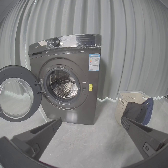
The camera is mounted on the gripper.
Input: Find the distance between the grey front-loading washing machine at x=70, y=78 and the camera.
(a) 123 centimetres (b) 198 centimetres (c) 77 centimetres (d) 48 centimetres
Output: c
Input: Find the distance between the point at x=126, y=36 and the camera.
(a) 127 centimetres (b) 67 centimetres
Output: b
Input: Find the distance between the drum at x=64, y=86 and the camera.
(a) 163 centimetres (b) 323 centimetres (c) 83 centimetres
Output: c
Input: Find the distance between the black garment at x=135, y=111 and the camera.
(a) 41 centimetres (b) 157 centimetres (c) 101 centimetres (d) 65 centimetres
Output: a
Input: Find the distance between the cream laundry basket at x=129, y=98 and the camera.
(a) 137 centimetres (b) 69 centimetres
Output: b
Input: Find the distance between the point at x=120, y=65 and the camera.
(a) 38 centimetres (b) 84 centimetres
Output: b
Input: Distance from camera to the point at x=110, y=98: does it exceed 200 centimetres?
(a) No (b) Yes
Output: a
